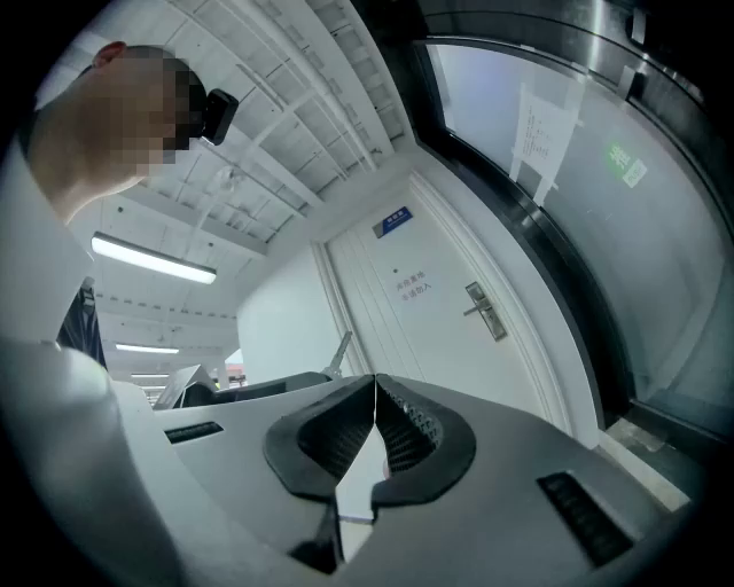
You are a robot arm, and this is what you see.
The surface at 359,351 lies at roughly 100 centimetres from the camera.
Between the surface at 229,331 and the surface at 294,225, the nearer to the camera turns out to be the surface at 294,225.
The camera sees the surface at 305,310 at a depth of 122 centimetres.
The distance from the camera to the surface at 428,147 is 107 centimetres.
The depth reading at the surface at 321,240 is 132 centimetres.
